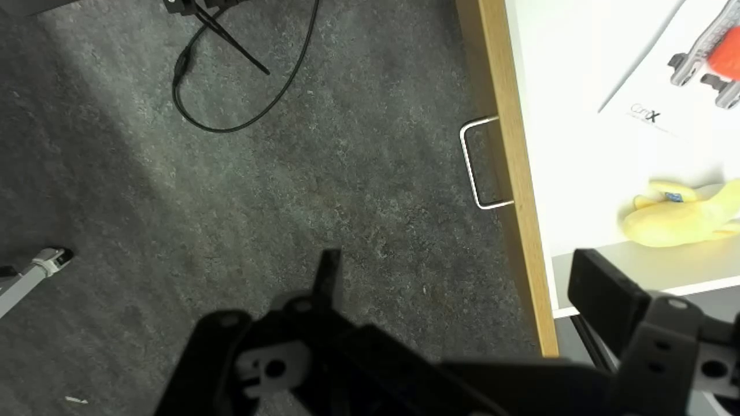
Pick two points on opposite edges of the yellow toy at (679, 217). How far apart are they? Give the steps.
Actual size ≈ 6.7 cm
Edges: (679, 184), (680, 245)
Apparent size = sqrt((680 - 679)^2 + (245 - 184)^2) = 61 px
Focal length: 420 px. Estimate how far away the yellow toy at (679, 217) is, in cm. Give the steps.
Distance from the camera = focal length * actual size / apparent size = 420 * 6.7 / 61 = 46.1 cm
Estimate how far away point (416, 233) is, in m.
1.470
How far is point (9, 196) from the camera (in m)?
1.539
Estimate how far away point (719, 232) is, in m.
0.449
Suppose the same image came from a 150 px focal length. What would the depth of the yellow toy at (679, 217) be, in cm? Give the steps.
Distance from the camera = focal length * actual size / apparent size = 150 * 6.7 / 61 = 16.5 cm
